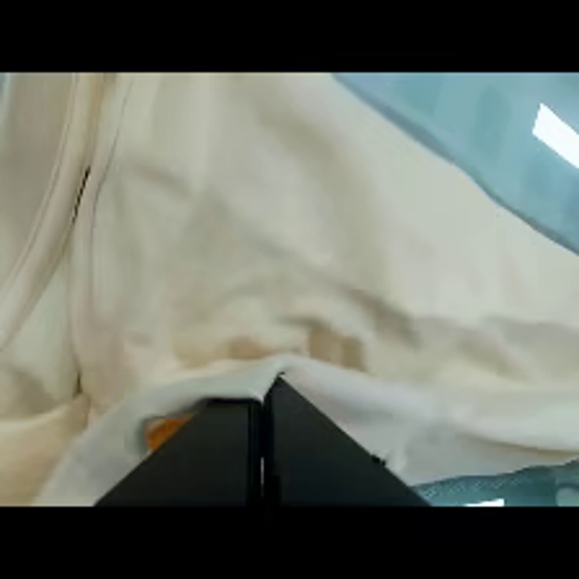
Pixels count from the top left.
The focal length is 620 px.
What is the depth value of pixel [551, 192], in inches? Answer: 17.3 in.
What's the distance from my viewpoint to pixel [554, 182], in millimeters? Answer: Depth: 438 mm.
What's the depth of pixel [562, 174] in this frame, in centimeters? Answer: Pixel [562, 174] sits about 44.4 cm away.
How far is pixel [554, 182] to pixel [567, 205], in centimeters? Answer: Roughly 3.1 cm.
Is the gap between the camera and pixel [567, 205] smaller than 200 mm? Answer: No.
